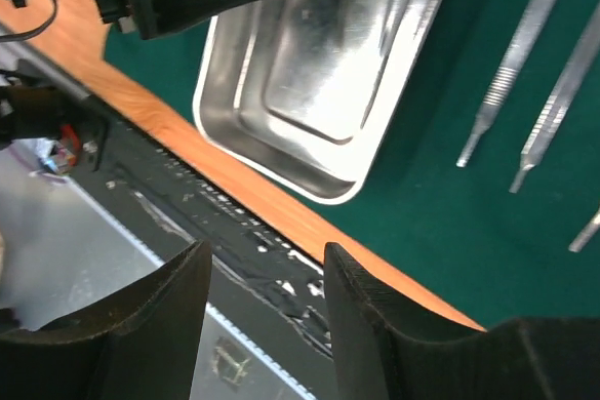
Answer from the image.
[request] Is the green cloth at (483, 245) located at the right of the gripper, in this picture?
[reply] yes
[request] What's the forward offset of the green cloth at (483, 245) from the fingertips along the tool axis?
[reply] about 71 millimeters
